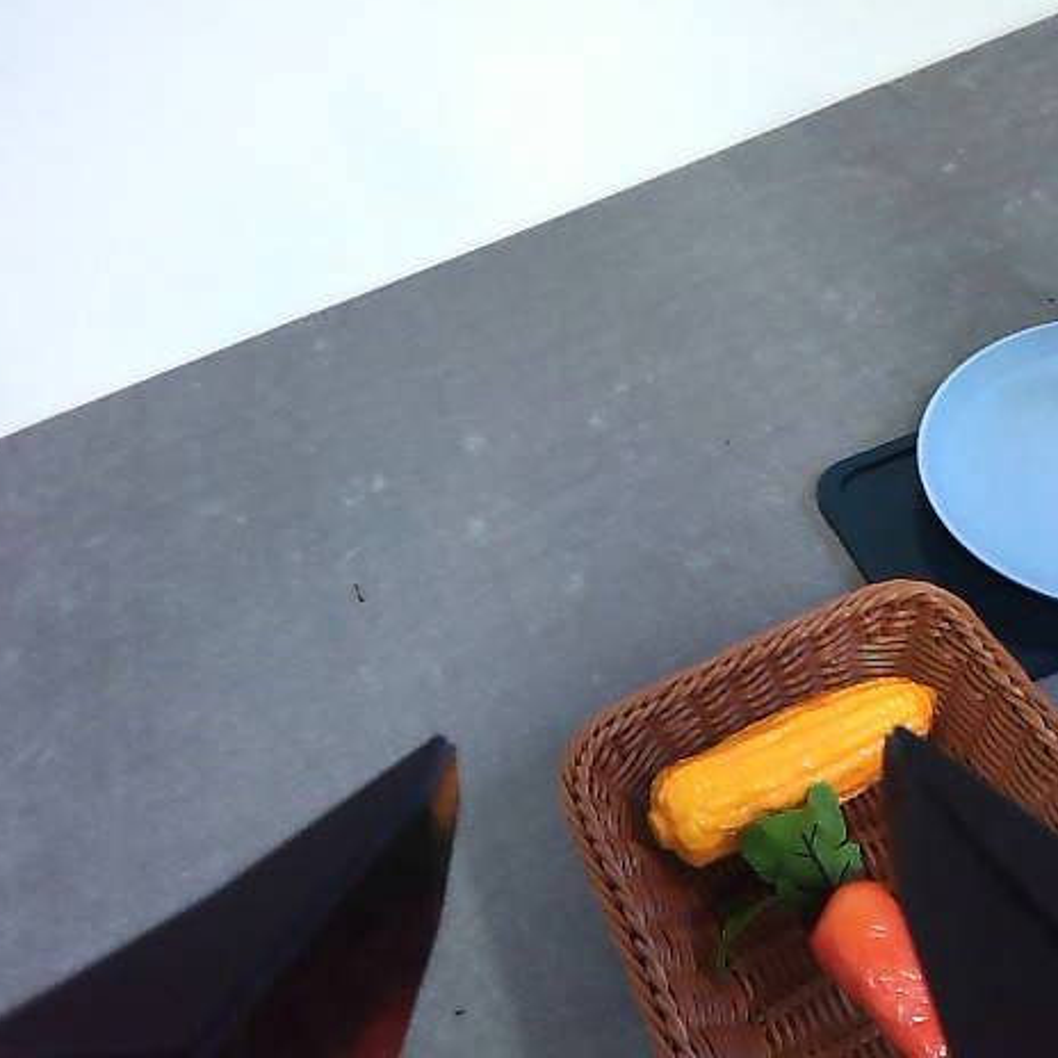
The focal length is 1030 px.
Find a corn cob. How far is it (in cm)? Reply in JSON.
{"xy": [764, 767], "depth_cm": 43.9}
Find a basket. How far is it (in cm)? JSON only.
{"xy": [776, 1006], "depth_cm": 42.6}
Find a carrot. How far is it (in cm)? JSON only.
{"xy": [863, 942], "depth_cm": 39.6}
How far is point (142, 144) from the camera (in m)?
0.675
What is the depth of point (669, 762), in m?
0.475
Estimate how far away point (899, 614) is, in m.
0.481
